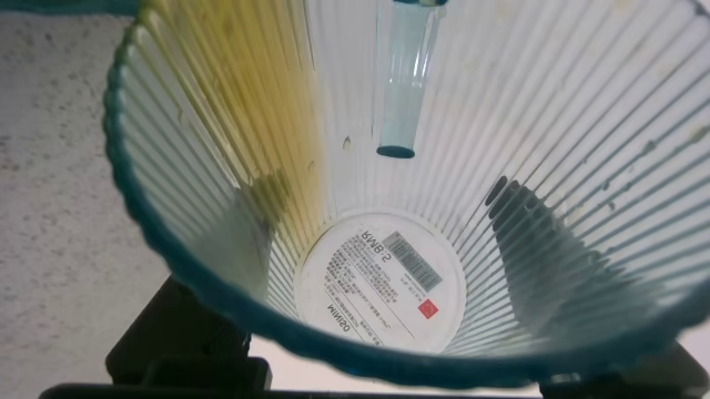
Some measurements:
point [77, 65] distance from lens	18.5 centimetres
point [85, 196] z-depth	23.4 centimetres
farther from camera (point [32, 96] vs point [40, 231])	point [40, 231]
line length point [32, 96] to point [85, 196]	7.9 centimetres
